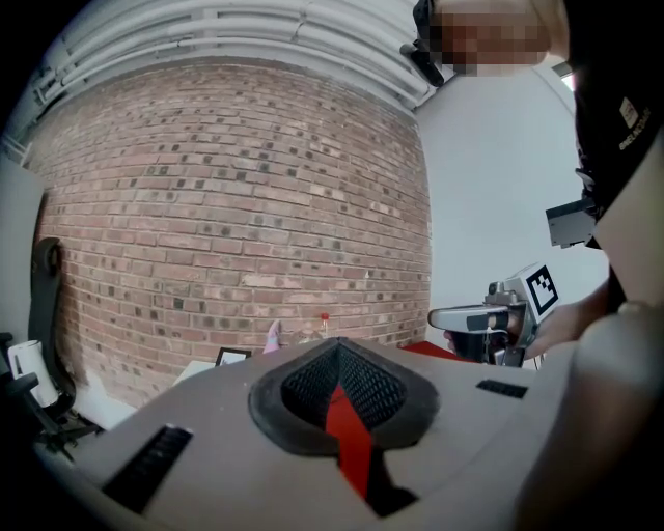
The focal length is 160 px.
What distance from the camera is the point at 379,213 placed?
781 mm

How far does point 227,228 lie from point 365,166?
0.734 meters

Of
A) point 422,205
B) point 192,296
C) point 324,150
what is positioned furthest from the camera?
point 422,205

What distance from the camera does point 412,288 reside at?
86.5 cm

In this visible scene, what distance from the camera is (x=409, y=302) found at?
2.798ft

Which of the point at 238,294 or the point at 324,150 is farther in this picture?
the point at 324,150

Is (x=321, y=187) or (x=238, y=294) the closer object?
(x=238, y=294)

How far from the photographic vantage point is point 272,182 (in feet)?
1.897

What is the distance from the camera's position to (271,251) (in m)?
0.576

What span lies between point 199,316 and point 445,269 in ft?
4.134

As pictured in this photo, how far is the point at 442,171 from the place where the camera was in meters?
0.867

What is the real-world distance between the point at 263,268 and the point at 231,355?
333 millimetres

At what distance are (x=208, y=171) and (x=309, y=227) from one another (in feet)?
1.598

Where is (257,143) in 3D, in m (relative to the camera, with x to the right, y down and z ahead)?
(-0.333, -0.525, 0.549)

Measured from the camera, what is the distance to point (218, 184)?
49.4cm

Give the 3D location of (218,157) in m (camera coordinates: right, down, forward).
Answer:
(-0.477, -0.439, 0.486)

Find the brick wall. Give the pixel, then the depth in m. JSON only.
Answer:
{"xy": [239, 207], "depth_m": 0.529}

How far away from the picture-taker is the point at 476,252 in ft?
2.218
